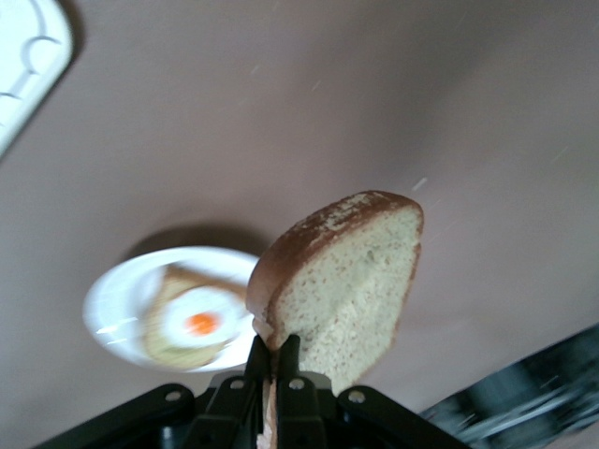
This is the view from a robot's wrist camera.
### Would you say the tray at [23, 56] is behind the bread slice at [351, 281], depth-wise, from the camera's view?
Yes.

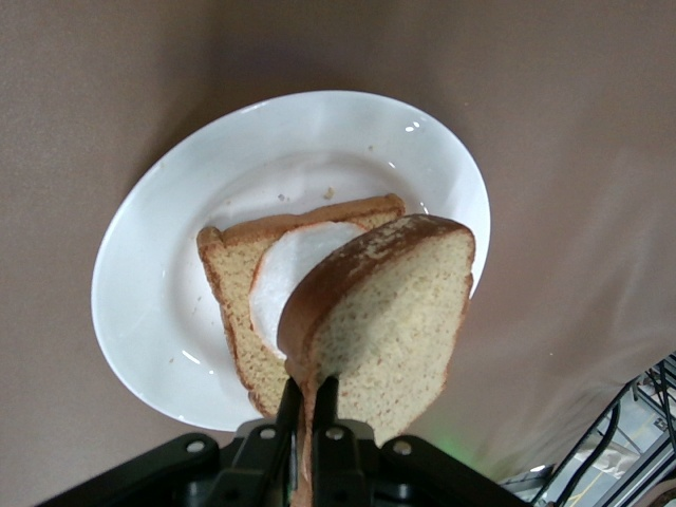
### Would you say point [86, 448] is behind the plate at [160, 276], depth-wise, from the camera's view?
Yes.

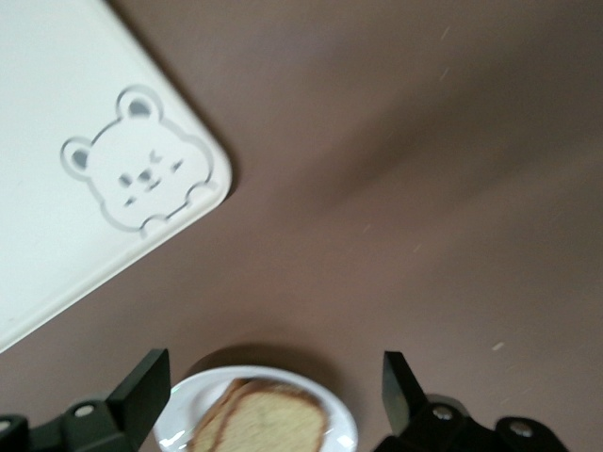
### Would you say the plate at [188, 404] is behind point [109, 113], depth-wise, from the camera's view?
Yes.

